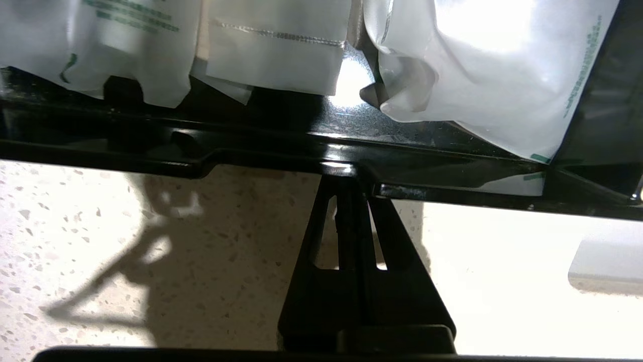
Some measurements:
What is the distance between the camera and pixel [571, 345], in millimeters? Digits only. 190
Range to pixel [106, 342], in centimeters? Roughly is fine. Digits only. 16
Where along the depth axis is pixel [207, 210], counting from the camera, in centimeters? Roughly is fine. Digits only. 14
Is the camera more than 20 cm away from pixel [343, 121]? no
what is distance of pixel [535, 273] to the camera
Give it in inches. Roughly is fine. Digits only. 7
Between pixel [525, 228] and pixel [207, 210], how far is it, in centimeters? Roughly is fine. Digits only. 15
